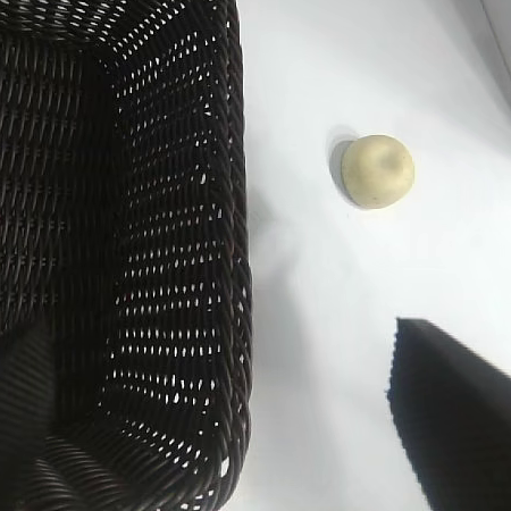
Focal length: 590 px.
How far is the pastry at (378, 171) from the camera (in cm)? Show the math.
Actual span ≈ 7.8 cm
Endpoints: (378, 135), (378, 208)
Span in pixels = 208 - 135 = 73 px
Depth = focal length · actual span / span in pixels = 590 · 7.8 / 73 = 63.0 cm
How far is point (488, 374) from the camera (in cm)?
9.7
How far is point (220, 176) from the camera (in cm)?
33.6
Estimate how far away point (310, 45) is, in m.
0.649
